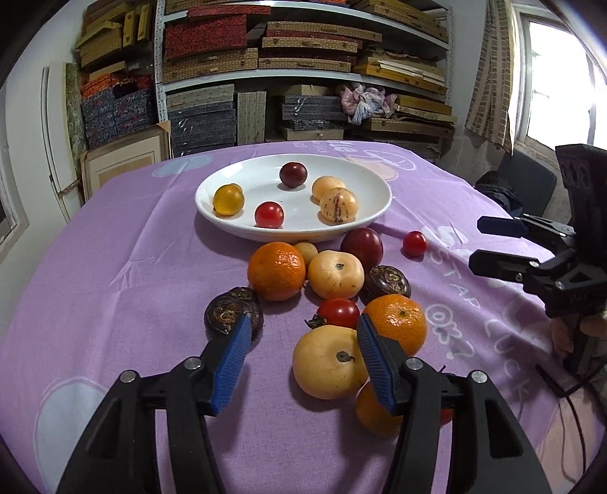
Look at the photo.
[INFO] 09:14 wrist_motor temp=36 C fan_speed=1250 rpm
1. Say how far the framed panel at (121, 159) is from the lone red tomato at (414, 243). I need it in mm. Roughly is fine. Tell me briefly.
That's roughly 1436mm.
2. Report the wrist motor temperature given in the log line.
The wrist motor temperature is 36 C.
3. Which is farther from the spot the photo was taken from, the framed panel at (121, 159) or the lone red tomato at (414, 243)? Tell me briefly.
That would be the framed panel.
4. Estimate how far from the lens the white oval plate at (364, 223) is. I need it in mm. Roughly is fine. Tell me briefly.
217mm.
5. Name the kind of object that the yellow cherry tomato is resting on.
A white plate
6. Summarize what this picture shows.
A gripper with blue-tipped fingers reaches toward assorted fruits and tomatoes on a cloth-covered table, with a white plate holding more of them and loaded shelves behind.
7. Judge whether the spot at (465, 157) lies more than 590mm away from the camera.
yes
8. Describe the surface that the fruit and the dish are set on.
They are on a table covered with a purple printed cloth.
